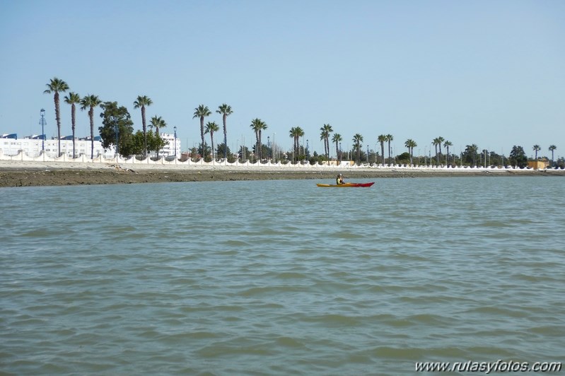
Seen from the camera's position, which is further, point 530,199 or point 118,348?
point 530,199

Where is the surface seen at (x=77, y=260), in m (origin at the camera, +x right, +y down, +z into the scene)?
(-4.69, 1.66, 14.32)

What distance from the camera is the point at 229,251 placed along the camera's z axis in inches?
619

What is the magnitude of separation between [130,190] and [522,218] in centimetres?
3628

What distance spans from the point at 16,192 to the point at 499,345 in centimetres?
4448

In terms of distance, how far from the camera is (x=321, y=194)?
49688mm

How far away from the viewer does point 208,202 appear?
37.4 metres

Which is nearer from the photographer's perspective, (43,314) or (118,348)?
(118,348)

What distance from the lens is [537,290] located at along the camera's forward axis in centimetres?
1064

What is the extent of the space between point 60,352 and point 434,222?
60.6ft

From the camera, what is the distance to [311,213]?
93.1ft

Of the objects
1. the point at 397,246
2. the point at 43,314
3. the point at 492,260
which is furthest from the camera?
the point at 397,246

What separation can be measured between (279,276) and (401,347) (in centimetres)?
474

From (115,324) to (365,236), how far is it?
445 inches

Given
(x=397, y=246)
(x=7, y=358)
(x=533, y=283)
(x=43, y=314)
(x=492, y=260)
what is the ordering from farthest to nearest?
1. (x=397, y=246)
2. (x=492, y=260)
3. (x=533, y=283)
4. (x=43, y=314)
5. (x=7, y=358)

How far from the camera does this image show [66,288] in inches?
437

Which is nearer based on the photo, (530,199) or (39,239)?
(39,239)

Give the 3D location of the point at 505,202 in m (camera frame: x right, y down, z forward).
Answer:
(13.86, 0.90, 38.81)

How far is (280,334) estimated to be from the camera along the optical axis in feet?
26.5

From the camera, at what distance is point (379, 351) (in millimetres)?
7418

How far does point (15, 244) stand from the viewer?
57.0 ft

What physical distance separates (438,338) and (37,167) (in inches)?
2456

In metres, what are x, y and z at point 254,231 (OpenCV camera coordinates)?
(-0.93, 1.42, 20.48)
